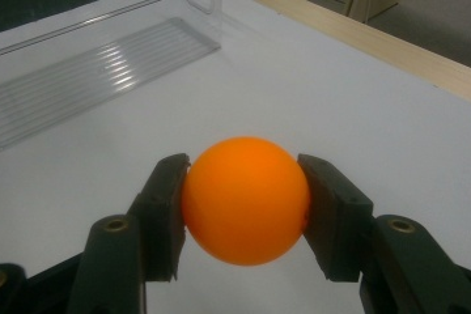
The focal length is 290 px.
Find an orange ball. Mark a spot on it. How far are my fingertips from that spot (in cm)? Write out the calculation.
Where the fingertips would meet: pixel (239, 173), depth ≈ 11.2 cm
Orange ball: pixel (245, 187), depth ≈ 7.2 cm
Ahead = object depth - fingertip depth = 7.2 - 11.2 = -4.0 cm
Right of the fingertips ≈ -0.2 cm
Down from the fingertips ≈ 0.1 cm
Straight-line distance = sqrt(ahead^2 + right^2 + down^2) = sqrt((-4.0)^2 + (-0.2)^2 + 0.1^2) = 4.0 cm
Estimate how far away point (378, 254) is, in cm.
6.3
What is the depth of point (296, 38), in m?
0.332
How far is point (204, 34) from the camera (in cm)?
29.5
